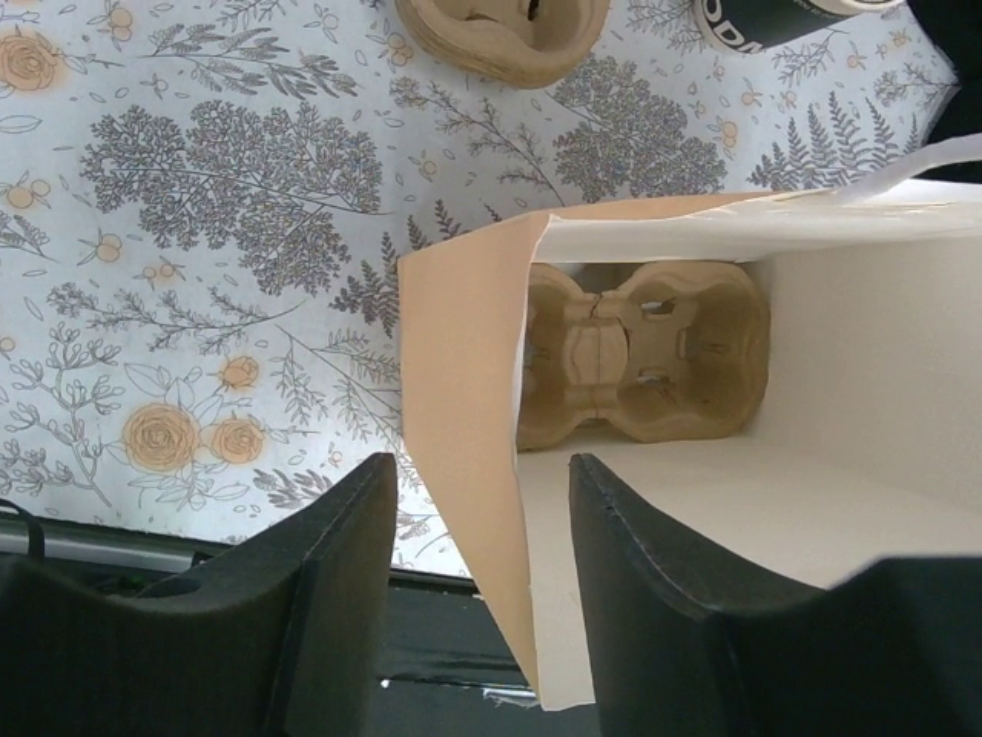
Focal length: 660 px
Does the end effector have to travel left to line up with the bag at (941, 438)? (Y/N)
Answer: N
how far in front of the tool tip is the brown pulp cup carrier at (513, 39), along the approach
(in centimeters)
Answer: 25.7
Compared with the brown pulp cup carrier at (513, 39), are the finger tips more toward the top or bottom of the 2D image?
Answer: bottom
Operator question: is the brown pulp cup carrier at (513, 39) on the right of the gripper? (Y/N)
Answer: Y
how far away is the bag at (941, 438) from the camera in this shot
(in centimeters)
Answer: 29.0
